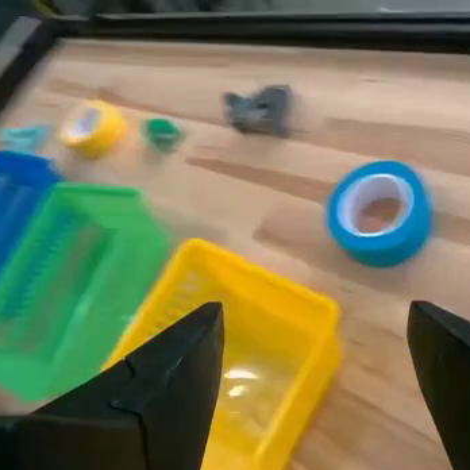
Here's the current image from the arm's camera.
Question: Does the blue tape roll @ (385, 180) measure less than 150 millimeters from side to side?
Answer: yes

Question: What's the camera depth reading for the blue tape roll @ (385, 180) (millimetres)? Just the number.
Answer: 268

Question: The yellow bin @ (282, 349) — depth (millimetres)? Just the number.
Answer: 271

